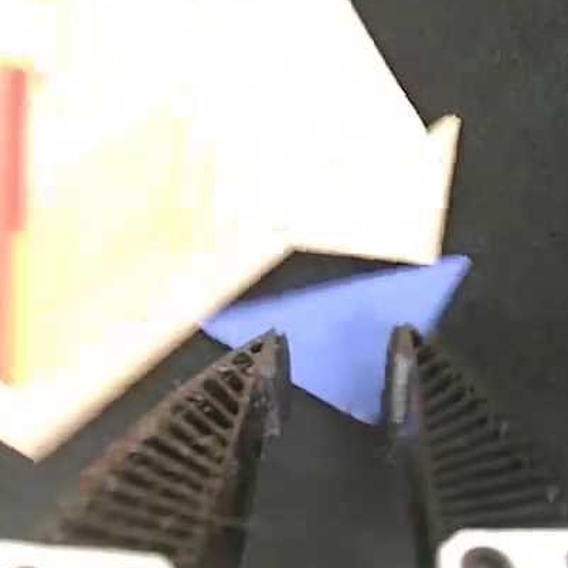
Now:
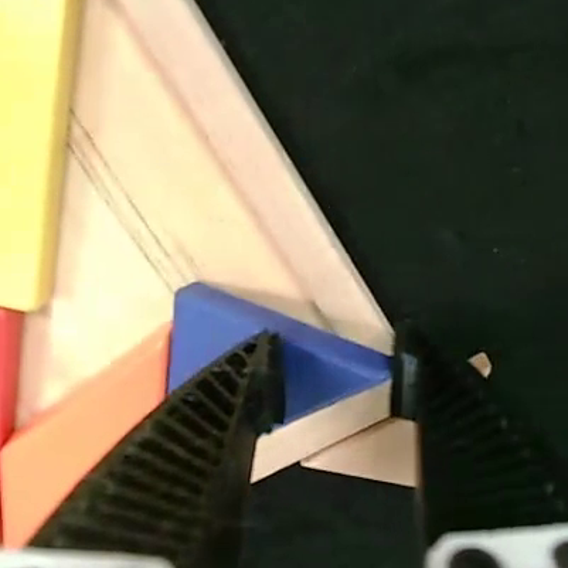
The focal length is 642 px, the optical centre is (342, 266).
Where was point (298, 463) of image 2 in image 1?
[314, 253]
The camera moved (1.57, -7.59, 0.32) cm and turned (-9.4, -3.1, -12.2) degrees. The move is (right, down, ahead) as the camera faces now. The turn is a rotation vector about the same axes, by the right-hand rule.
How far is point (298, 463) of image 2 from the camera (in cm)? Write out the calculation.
Match in image 1: (314, 253)
Lens distortion: small
Without the rotation = (314, 253) rotated by (9.4, 3.1, 12.2) degrees = (363, 145)
Shift in y = 145 − 463 = -318 px
Pixels from centre = 145 − 266 = -121 px
Depth = (focal length × move down − pixels from centre × move ahead) ÷ shift = (642 × (-7.59) − (-121) × 0.32) ÷ (-318) = (-4872.78 − (-38.72)) ÷ (-318) = -4834.06 ÷ (-318) = 15.2 cm
